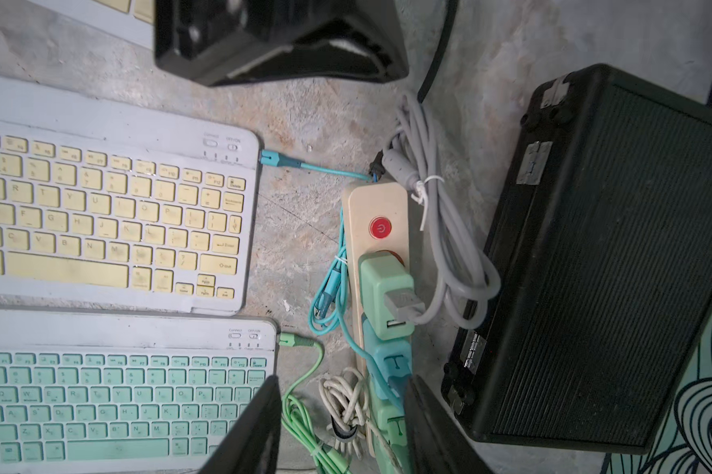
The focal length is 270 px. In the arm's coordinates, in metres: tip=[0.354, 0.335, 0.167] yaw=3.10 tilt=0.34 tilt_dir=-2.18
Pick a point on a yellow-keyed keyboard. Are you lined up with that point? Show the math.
Yellow-keyed keyboard: pixel (90, 208)
Spot straight below the gripper: (305, 265)
Error right in the image ≈ -0.166 m
Error up in the image ≈ 0.050 m
Image right, in the arm's axes = (cos(yaw), sin(yaw)) = (cos(3.10), sin(3.10)) = (-0.999, 0.042)
Image up, in the arm's axes = (-sin(yaw), cos(yaw)) = (-0.042, -0.999)
Move = error right × image right + error up × image up = -0.166 × (-0.999, 0.042) + 0.050 × (-0.042, -0.999) = (0.164, -0.057) m
Target = tip + move = (0.354, 0.335) + (0.164, -0.057) = (0.518, 0.278) m
Distance to move = √(0.164² + (-0.057)²) = 0.174 m
Lined up (within 0.02 m)? 0.174 ≥ 0.02, so no
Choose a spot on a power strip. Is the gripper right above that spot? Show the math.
Power strip: pixel (378, 208)
Spot straight below the gripper: (305, 265)
Error right in the image ≈ 0.053 m
Error up in the image ≈ 0.051 m
Image right, in the arm's axes = (cos(yaw), sin(yaw)) = (cos(3.10), sin(3.10)) = (-0.999, 0.042)
Image up, in the arm's axes = (-sin(yaw), cos(yaw)) = (-0.042, -0.999)
Move = error right × image right + error up × image up = 0.053 × (-0.999, 0.042) + 0.051 × (-0.042, -0.999) = (-0.055, -0.049) m
Target = tip + move = (0.354, 0.335) + (-0.055, -0.049) = (0.299, 0.286) m
Distance to move = √((-0.055)² + (-0.049)²) = 0.074 m
Lined up (within 0.02 m)? 0.074 ≥ 0.02, so no
